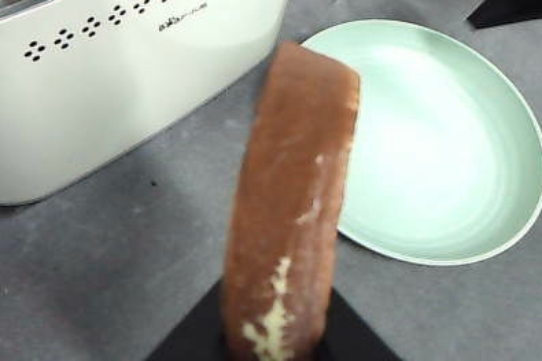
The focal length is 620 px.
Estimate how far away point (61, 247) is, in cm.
37.3
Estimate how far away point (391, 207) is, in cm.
42.5
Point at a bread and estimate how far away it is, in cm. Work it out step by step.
Location: (291, 185)
Opposite edges: (228, 245), (334, 260)
Span in the image = √((334 − 228)² + (260 − 245)²) = 107 px
Actual span ≈ 1.4 cm
Distance = focal length × actual span ÷ span in the image = 620 × 1.4 ÷ 107 = 8.1 cm
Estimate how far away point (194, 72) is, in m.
0.380
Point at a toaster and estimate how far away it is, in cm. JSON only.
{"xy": [47, 3], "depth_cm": 24.9}
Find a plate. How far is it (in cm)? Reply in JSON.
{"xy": [446, 185], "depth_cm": 44.5}
